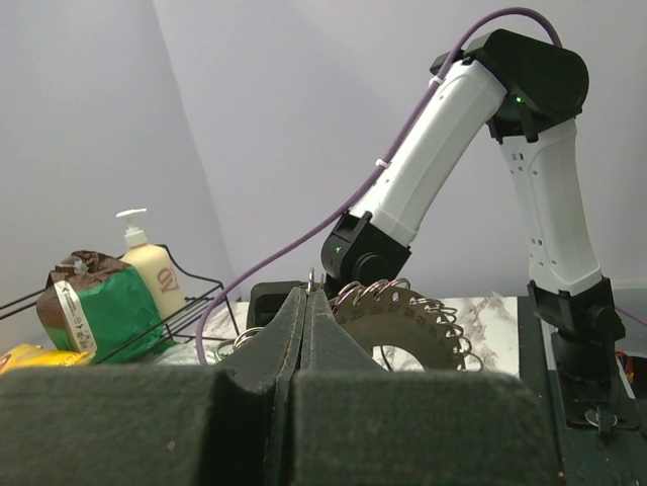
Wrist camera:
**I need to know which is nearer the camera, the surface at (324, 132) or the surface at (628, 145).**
The surface at (628, 145) is closest.

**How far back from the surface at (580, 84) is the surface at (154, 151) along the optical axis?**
507 mm farther.

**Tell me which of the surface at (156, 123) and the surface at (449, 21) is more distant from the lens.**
The surface at (156, 123) sits farther back.

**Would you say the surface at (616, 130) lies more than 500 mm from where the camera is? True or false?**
true

